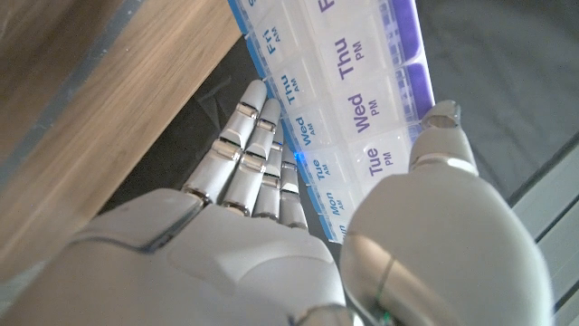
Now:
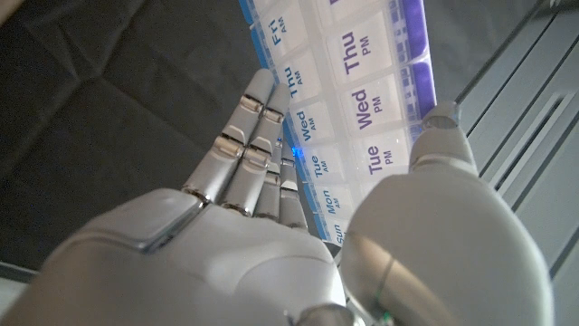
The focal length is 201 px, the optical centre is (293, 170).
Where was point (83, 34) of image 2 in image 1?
[229, 94]
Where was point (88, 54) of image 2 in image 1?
[229, 107]
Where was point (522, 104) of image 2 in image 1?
out of view
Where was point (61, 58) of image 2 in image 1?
[214, 109]
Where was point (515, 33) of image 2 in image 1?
out of view
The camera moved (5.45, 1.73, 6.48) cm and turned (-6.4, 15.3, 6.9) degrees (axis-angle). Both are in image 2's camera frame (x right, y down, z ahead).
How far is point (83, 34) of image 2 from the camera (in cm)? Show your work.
Match in image 1: (229, 94)
Lens distortion: small, but non-square pixels can throw off triangulation
Depth ≈ 32.5 cm
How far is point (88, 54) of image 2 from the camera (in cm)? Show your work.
Match in image 1: (229, 107)
Lens distortion: small, but non-square pixels can throw off triangulation
Depth ≈ 33.2 cm
